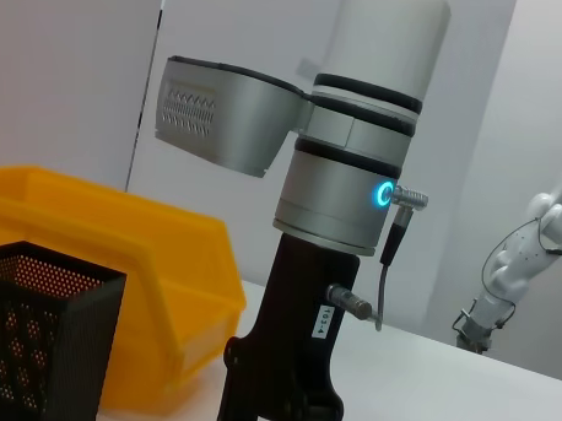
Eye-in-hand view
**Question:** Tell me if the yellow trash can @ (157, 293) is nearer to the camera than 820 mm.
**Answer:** Yes

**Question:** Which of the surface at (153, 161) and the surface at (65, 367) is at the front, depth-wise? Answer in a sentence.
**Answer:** Between the surface at (153, 161) and the surface at (65, 367), the lens is nearest to the surface at (65, 367).

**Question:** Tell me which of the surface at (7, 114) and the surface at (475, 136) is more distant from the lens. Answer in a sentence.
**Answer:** Between the surface at (7, 114) and the surface at (475, 136), the one lying at greater depth is the surface at (475, 136).

